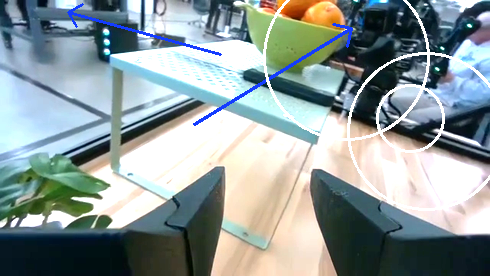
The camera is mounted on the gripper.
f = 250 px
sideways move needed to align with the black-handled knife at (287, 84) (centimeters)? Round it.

It comes to 3 centimeters right.

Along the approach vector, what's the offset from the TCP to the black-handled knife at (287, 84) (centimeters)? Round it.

I'd say 18 centimeters.

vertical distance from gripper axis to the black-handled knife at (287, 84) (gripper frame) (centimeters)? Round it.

Moving 2 centimeters up aligns it.

